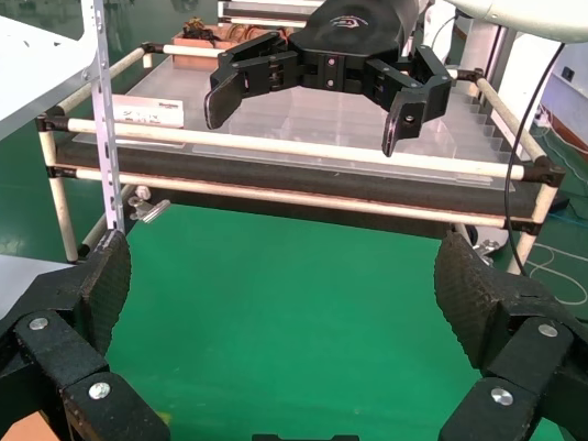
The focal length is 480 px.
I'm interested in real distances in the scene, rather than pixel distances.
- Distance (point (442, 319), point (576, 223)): 2118 mm
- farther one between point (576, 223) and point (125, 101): point (576, 223)
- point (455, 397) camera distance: 562 mm
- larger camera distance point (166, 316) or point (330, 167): point (330, 167)
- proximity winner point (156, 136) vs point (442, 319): point (442, 319)
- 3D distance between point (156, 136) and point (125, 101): 125 mm
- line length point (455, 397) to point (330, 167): 572 mm
